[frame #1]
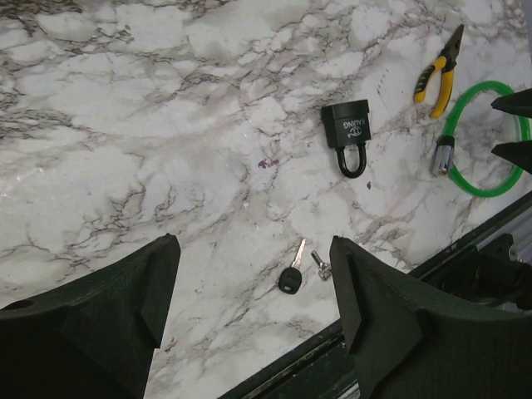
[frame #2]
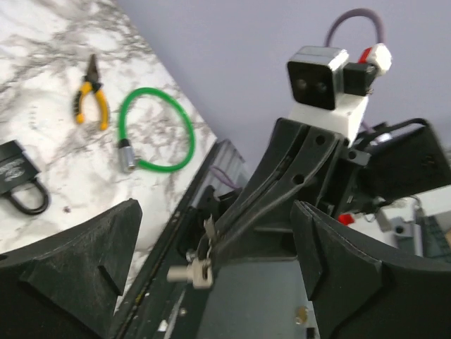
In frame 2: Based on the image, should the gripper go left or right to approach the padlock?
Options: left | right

left

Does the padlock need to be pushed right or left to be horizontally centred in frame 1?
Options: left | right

left

